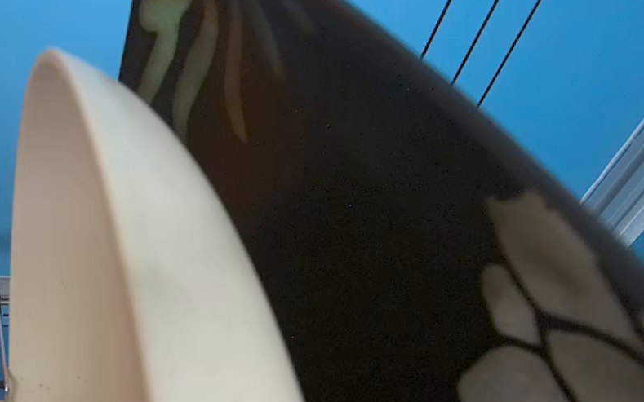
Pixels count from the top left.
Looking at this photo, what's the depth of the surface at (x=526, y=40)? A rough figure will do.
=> Looks like 0.46 metres.
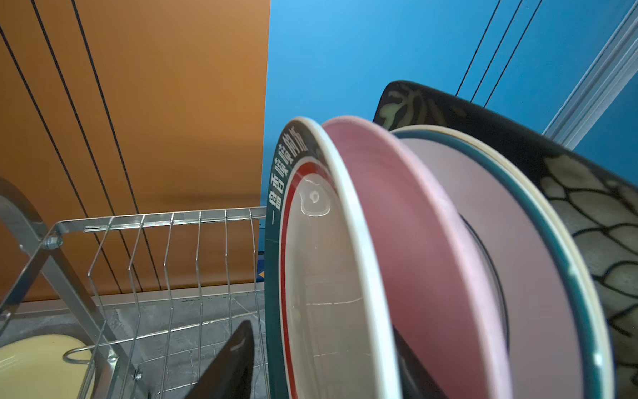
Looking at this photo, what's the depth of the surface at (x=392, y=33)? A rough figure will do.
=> Looks like 0.34 metres.
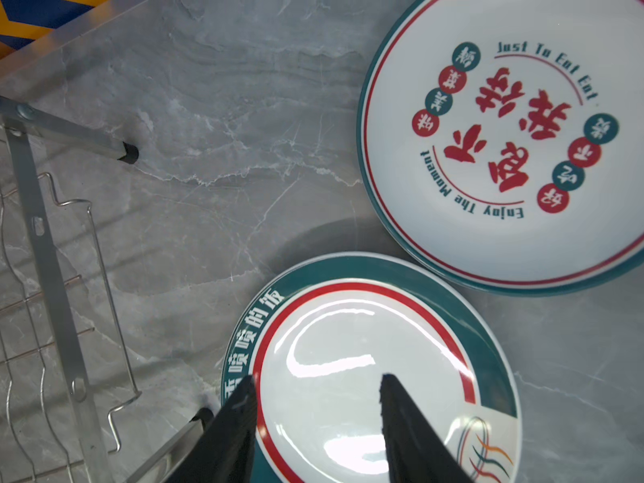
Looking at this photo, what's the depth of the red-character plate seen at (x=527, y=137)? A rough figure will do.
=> Looks like 0.18 metres.
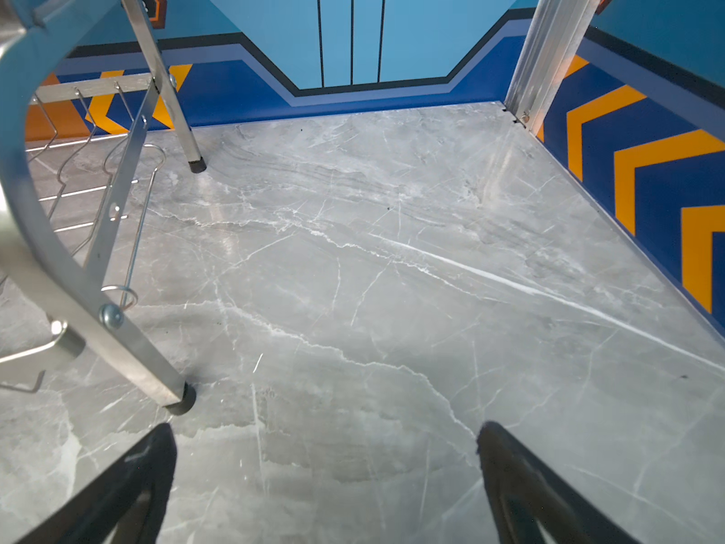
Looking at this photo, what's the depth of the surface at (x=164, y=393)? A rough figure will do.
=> Looks like 0.14 metres.
